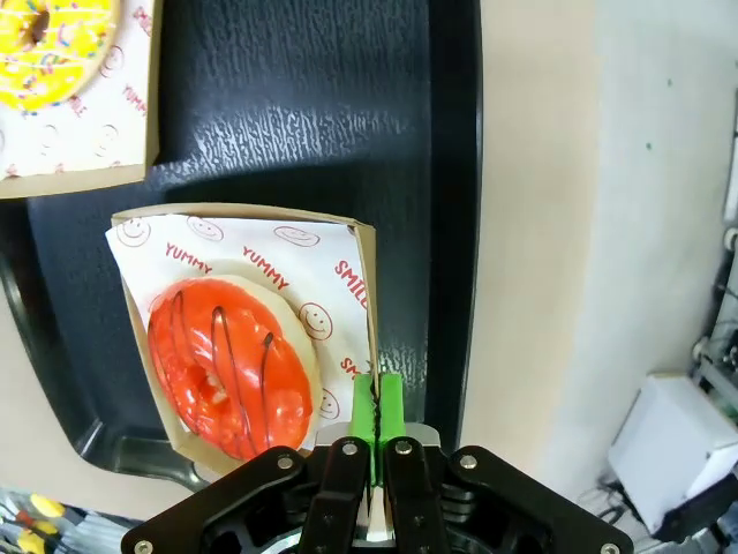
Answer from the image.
I'm wondering how far the point at 697,212 is from the point at 581,480.
A) 0.438 metres
B) 0.916 metres
C) 1.324 metres
D) 0.633 metres
=> C)
Is the camera more than 0.13 metres away from the point at 539,217?
A) Yes
B) No
=> A)
how far is the point at 672,377 from the point at 516,537 in real life
A) 1.861 metres
B) 3.609 metres
C) 0.960 metres
=> A)
